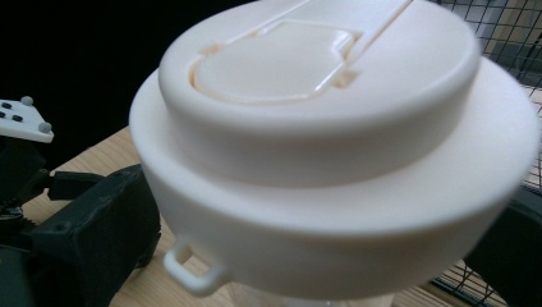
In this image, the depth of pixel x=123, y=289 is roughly 7.7 in.
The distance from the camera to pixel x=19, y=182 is 6.0 in.
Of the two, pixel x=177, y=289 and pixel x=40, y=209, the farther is pixel x=40, y=209.
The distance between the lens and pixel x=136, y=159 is 11.7 in.
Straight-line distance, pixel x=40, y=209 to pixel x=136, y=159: 3.6 in.
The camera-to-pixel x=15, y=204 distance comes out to 6.3 in.
